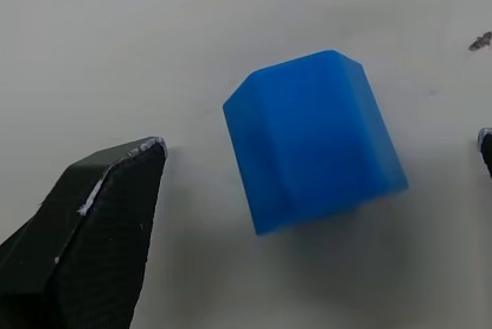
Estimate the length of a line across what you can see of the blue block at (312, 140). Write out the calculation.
Physical span ~ 3.1 cm
Endpoints: (289, 60), (333, 214)
Span in pixels = sqrt((333 - 289)**2 + (214 - 60)**2) = 160 px
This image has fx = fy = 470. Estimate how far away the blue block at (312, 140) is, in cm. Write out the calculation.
Distance = focal length * physical span / span in pixels = 470 * 3.1 / 160 = 9.1 cm
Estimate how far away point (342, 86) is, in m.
0.09
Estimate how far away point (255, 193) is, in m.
0.09
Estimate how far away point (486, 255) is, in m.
0.10
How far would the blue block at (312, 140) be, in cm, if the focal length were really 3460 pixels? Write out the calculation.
Distance = focal length * physical span / span in pixels = 3460 * 3.1 / 160 = 67.0 cm
